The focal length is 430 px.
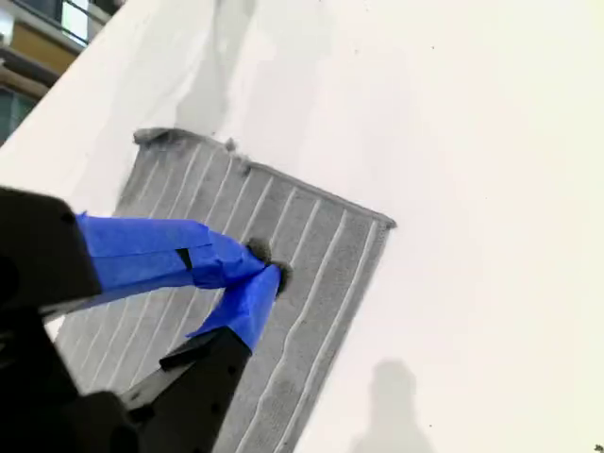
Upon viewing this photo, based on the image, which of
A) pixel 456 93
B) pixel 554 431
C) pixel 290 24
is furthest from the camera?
pixel 290 24

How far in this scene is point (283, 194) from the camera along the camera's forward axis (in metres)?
0.306

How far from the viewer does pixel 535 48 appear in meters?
0.224

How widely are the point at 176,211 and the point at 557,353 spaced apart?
292 millimetres

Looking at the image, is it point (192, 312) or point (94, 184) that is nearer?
point (192, 312)

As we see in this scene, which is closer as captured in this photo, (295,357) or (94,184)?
(295,357)

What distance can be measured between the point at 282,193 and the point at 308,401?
0.139 m

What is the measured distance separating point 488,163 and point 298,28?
21.1cm

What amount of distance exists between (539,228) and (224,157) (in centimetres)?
24.5

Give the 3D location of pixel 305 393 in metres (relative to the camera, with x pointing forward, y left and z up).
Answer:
(0.248, 0.000, -0.097)

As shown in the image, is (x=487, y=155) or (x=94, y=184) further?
(x=94, y=184)

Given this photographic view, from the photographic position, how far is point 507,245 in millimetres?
207

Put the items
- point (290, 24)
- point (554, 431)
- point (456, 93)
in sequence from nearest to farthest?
1. point (554, 431)
2. point (456, 93)
3. point (290, 24)

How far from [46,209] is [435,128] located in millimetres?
221

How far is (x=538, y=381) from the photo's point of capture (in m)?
0.184

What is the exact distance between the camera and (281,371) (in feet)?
0.855

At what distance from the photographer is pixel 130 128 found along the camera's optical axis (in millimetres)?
472

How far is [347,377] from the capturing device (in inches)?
9.34

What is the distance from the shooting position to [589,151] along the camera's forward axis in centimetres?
19.6

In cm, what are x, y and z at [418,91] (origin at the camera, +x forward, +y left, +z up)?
(26.3, -6.9, 8.3)

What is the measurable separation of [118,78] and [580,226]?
1.695ft

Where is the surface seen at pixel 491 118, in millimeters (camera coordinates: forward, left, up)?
(229, -99, 57)

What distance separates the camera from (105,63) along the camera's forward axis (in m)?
0.558
